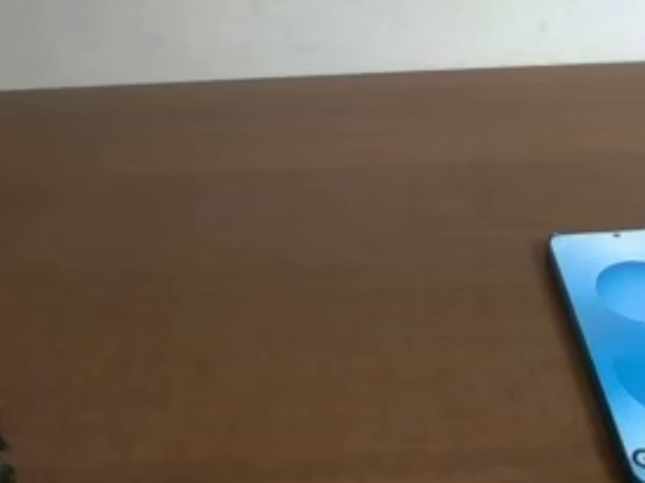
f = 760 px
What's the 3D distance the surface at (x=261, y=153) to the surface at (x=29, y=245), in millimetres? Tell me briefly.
Approximately 156 millimeters.
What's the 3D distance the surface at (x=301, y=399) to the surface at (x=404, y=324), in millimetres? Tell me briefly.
Approximately 65 millimeters.
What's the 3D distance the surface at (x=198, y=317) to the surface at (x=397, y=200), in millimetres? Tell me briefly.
Approximately 142 millimeters.
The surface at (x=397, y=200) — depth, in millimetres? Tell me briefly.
Approximately 455 millimeters.
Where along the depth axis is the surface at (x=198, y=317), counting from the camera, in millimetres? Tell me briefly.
Roughly 384 millimeters.
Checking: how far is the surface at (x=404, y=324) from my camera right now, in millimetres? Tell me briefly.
Estimated at 367 millimeters.
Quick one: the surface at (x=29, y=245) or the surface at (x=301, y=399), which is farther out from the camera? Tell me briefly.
the surface at (x=29, y=245)
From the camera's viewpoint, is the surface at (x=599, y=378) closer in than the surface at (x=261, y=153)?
Yes
